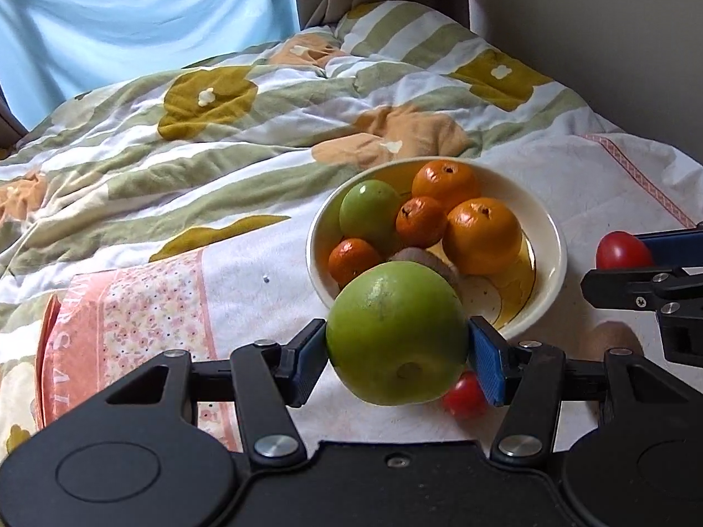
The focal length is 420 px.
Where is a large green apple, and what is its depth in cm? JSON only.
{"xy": [397, 337], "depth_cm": 12.3}
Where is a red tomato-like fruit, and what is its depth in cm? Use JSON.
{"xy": [619, 250], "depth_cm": 17.0}
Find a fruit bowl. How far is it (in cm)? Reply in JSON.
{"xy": [514, 298], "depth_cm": 30.6}
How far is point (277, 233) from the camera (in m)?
0.38
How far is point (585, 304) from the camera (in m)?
0.30
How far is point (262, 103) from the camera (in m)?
0.81
